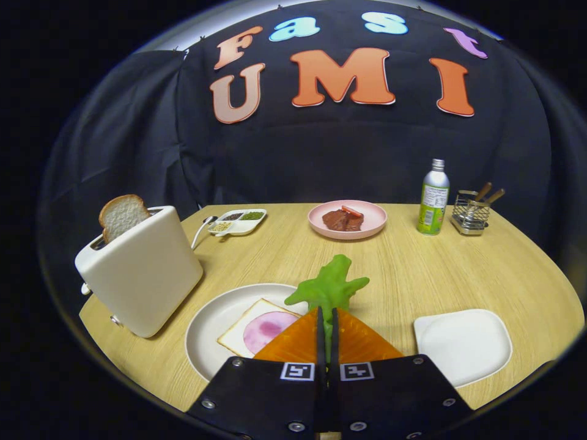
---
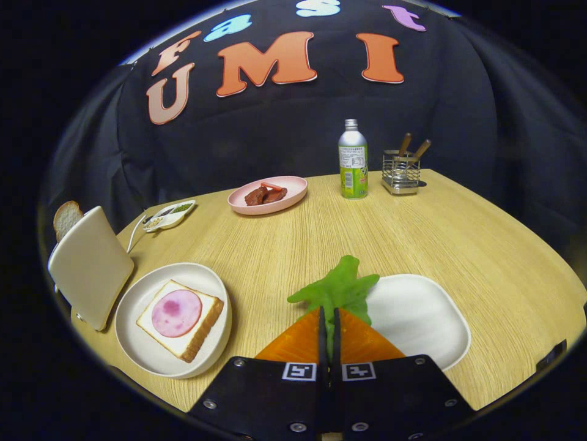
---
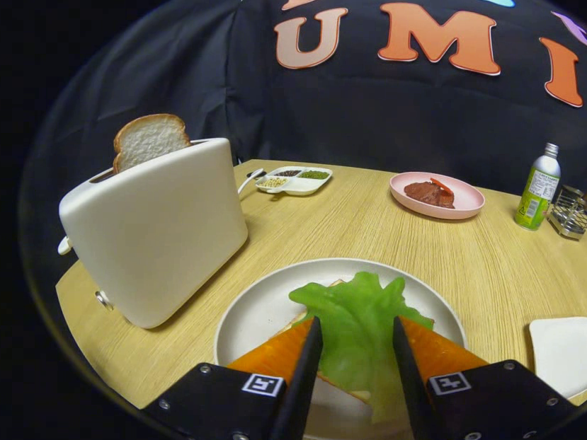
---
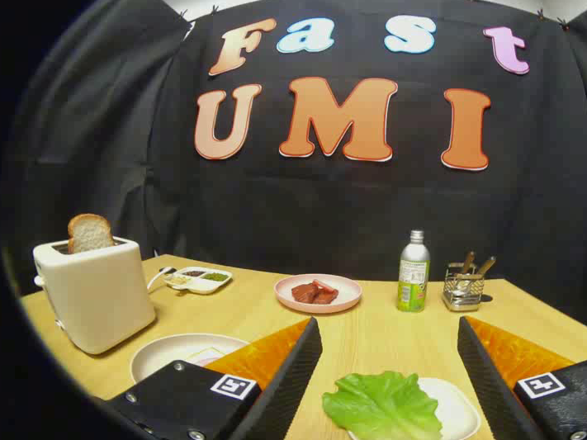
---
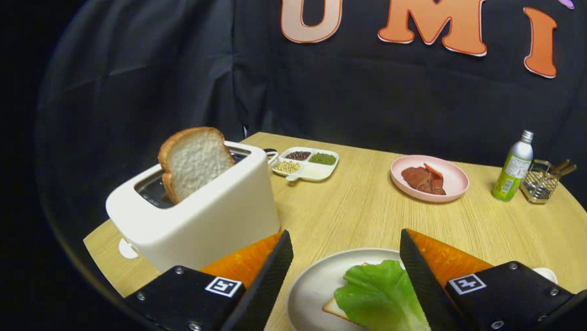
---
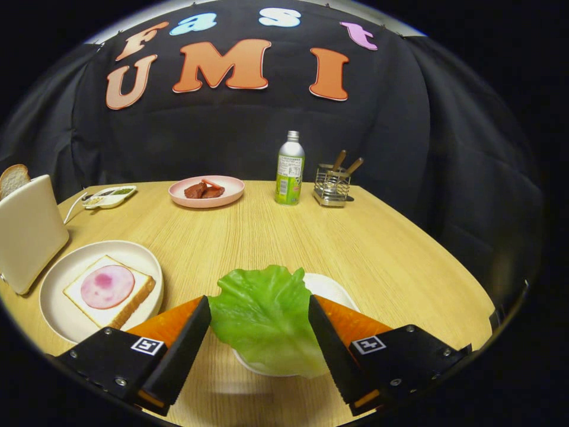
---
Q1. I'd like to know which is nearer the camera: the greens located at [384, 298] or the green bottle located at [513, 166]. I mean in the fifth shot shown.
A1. the greens

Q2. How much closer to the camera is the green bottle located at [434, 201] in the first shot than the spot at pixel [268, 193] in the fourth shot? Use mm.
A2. 566 mm

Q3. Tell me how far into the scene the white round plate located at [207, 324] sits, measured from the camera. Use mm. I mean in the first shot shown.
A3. 225 mm

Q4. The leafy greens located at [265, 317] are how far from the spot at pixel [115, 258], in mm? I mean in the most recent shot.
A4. 238 mm

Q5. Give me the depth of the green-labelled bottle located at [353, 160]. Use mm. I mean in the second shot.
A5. 390 mm

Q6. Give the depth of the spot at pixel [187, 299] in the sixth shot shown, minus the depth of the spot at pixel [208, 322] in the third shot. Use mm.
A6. -36 mm

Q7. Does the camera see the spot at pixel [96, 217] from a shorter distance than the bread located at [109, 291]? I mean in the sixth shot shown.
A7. no

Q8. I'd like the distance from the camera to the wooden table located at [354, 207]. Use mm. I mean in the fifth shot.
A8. 418 mm

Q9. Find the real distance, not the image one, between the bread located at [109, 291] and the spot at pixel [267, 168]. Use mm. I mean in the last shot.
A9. 693 mm

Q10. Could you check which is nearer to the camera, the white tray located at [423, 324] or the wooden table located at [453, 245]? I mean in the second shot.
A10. the white tray

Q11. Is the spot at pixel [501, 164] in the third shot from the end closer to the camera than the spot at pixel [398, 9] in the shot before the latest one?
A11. no

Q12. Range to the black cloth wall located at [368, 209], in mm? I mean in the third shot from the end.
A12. 809 mm

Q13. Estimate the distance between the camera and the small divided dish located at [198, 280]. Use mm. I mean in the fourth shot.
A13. 668 mm

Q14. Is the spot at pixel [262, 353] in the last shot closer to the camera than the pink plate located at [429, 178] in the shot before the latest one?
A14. yes

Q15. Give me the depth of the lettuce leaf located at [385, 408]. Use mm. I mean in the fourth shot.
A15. 210 mm

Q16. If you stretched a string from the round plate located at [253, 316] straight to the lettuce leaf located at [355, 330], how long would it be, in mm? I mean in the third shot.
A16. 99 mm

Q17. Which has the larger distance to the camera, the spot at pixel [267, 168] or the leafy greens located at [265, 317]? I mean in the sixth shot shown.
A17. the spot at pixel [267, 168]

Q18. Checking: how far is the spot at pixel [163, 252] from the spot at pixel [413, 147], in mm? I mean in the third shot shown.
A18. 711 mm

